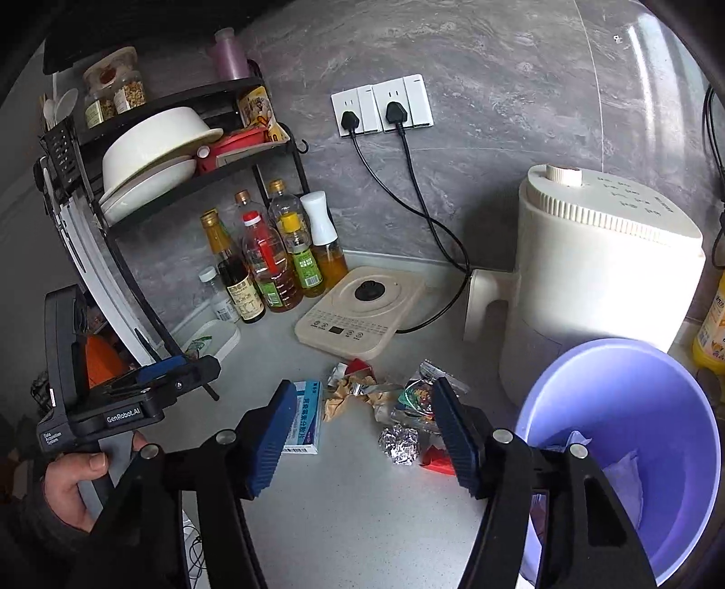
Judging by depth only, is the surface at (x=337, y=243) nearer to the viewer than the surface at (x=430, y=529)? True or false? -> false
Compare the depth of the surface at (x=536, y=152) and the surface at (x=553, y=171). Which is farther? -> the surface at (x=536, y=152)
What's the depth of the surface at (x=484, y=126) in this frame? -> 12.2 in
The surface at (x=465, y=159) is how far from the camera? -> 14.1 in
